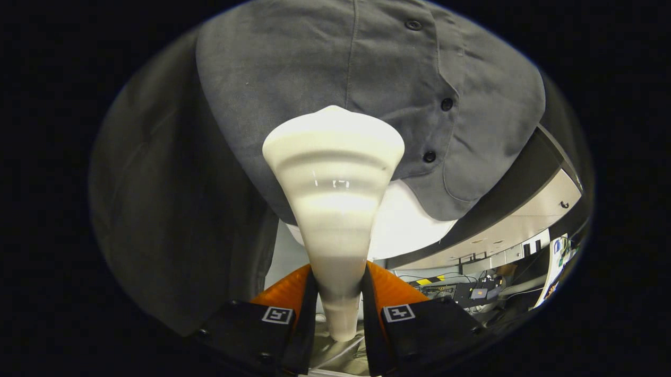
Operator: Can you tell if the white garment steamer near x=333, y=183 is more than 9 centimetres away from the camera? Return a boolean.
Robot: True
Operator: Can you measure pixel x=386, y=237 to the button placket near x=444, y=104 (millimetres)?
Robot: 288 millimetres
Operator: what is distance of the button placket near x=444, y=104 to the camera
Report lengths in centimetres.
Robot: 12.7 centimetres
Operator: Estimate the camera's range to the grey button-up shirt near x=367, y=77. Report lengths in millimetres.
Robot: 119 millimetres
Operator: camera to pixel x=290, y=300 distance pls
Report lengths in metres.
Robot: 0.081 metres
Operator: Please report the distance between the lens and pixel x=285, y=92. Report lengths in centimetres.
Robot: 12.9 centimetres
